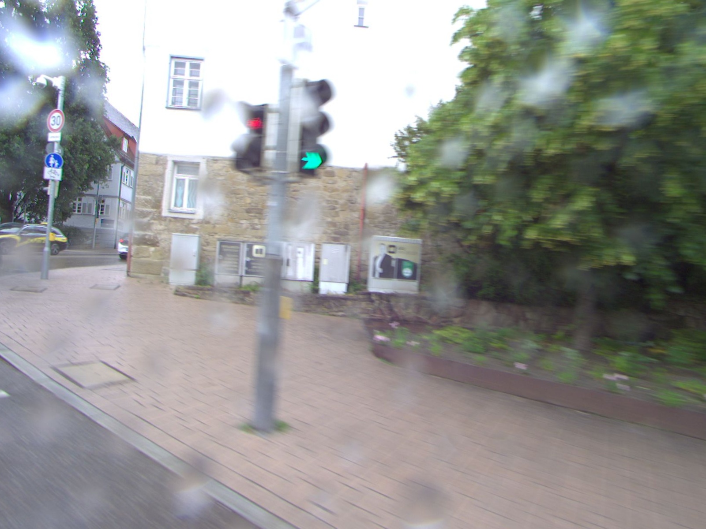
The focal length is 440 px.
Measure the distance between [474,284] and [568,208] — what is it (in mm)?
6011

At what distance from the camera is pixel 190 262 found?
40.6ft

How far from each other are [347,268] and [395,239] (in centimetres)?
157

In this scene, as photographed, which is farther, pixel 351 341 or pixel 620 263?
pixel 351 341

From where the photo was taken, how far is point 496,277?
11228 millimetres

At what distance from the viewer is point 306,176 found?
3.77m

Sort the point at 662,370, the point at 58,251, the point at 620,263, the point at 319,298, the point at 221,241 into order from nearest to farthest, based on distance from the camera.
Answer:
the point at 620,263 → the point at 662,370 → the point at 319,298 → the point at 221,241 → the point at 58,251

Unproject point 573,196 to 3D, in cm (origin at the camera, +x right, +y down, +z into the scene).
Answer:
(284, -84, 580)

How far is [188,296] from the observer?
10884 millimetres

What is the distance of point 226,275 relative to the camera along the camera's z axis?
12384 millimetres

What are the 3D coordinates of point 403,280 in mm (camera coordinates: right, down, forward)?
(1439, 446, 12536)

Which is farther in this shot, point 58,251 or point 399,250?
point 58,251

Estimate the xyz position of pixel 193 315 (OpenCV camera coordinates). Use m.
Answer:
(-3.19, 0.98, 8.51)

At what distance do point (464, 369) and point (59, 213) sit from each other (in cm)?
3168

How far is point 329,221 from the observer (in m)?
13.5

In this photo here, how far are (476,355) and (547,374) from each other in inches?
41.3

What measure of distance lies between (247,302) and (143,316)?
339 centimetres

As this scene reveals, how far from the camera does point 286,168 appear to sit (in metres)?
3.90

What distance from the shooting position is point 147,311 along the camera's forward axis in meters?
8.28

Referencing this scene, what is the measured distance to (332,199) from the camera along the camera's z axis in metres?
13.4

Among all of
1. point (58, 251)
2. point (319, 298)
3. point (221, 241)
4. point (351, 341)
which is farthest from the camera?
point (58, 251)

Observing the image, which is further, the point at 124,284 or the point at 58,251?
the point at 58,251

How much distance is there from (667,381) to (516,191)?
10.5 feet
